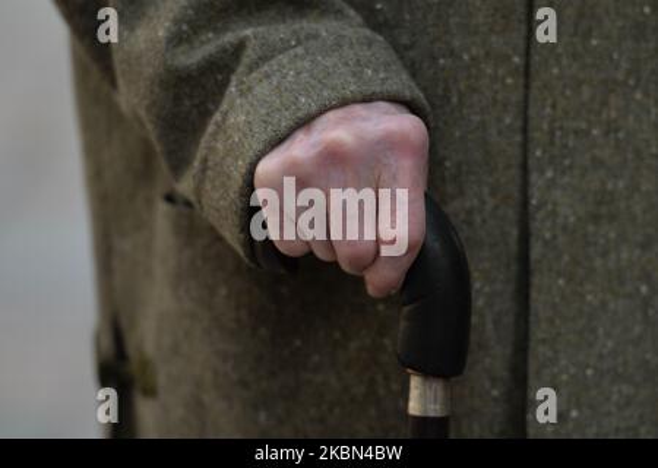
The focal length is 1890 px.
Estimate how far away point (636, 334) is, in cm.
106.0
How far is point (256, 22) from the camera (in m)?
1.006
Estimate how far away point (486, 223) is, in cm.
105.4
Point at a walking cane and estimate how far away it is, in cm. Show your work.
Position in the image: (426, 319)
Endpoints: (426, 196), (446, 436)
Size in pixels = √((446 - 426)² + (436 - 196)²) = 241 px
Actual size ≈ 12.3 cm
Depth = focal length × actual size / size in pixels = 1890 × 12.3 / 241 = 96.5 cm
